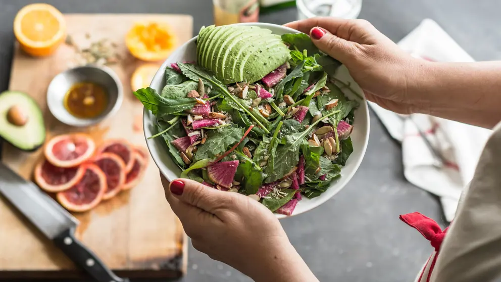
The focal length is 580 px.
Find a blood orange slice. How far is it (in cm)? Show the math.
Pixel: (56, 176)
Opposite edges: (34, 176), (81, 177)
Size in pixels = sqrt((81 - 34)^2 + (177 - 176)^2) = 47 px
True size ≈ 6.7 cm
Depth = focal length * true size / size in pixels = 580 * 6.7 / 47 = 82.7 cm
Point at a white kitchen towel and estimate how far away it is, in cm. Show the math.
Pixel: (434, 136)
Opposite edges: (423, 20), (448, 221)
Size in pixels = sqrt((448 - 423)^2 + (221 - 20)^2) = 203 px
True size ≈ 29.8 cm
Depth = focal length * true size / size in pixels = 580 * 29.8 / 203 = 85.1 cm
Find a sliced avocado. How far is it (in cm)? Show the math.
Pixel: (239, 52)
Opposite edges: (197, 50), (289, 55)
Size in pixels = sqrt((289 - 197)^2 + (55 - 50)^2) = 92 px
True size ≈ 9.6 cm
Depth = focal length * true size / size in pixels = 580 * 9.6 / 92 = 60.5 cm
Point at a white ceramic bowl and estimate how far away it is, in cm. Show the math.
Pixel: (302, 204)
Opposite edges: (144, 110), (365, 145)
Size in pixels = sqrt((365 - 144)^2 + (145 - 110)^2) = 224 px
True size ≈ 23.2 cm
Depth = focal length * true size / size in pixels = 580 * 23.2 / 224 = 60.1 cm
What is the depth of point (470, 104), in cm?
61.6
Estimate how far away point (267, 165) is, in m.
0.581
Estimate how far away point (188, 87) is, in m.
0.594
